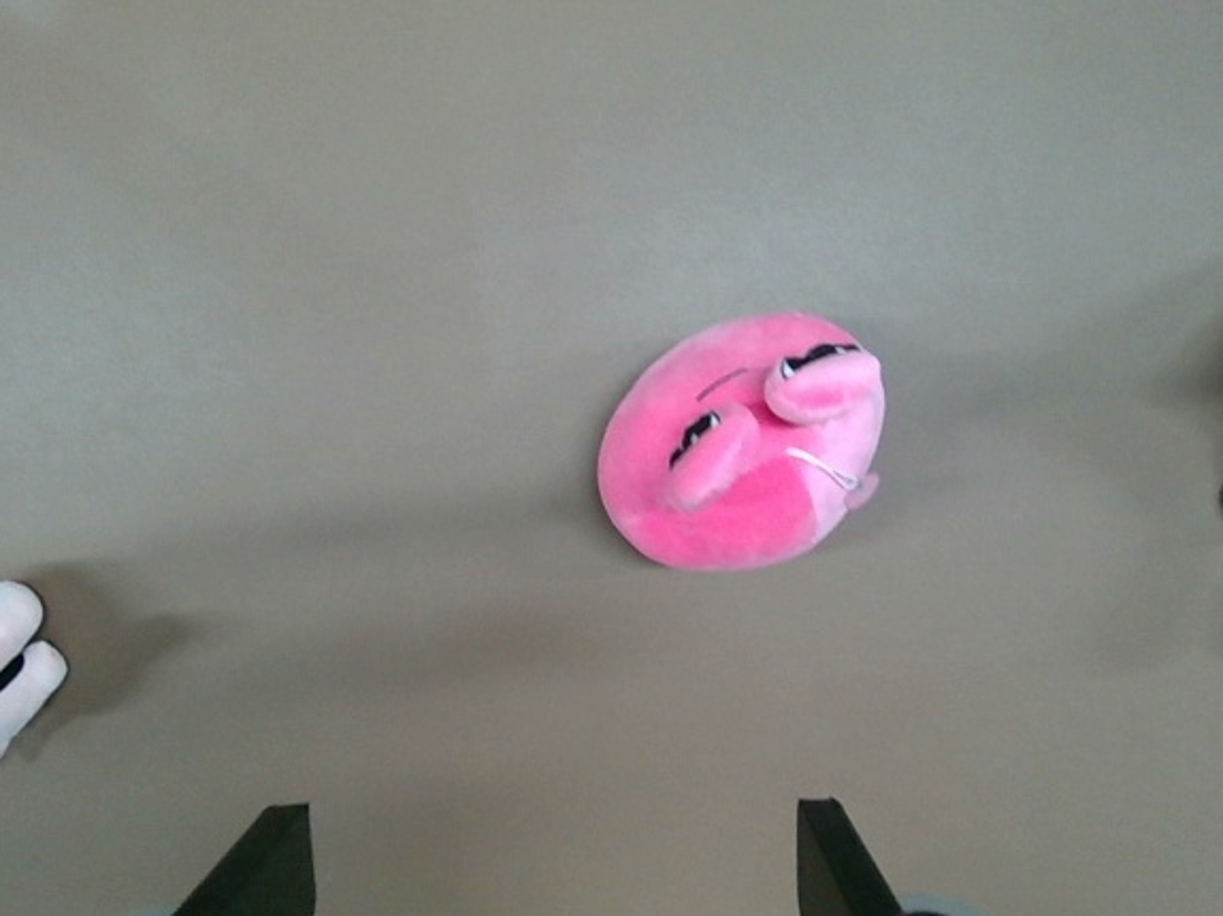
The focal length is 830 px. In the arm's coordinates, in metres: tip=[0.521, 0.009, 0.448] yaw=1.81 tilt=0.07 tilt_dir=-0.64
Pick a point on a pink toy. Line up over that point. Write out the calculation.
Pink toy: at (740, 446)
Where the gripper would land: (620, 513)
Gap right in the picture ≈ 0.066 m
Gap up in the picture ≈ 0.051 m
Picture right, in the arm's axes = (cos(yaw), sin(yaw)) = (cos(1.81), sin(1.81)) = (-0.237, 0.972)
Picture up, in the arm's axes = (-sin(yaw), cos(yaw)) = (-0.972, -0.237)
Move = gap right × picture right + gap up × picture up = 0.066 × (-0.237, 0.972) + 0.051 × (-0.972, -0.237) = (-0.065, 0.052) m
Target = tip + move = (0.521, 0.009) + (-0.065, 0.052) = (0.456, 0.061) m
Length of the move = √((-0.065)² + 0.052²) = 0.083 m
Lined up before moving (within 0.02 m)? 0.083 ≥ 0.02, so no
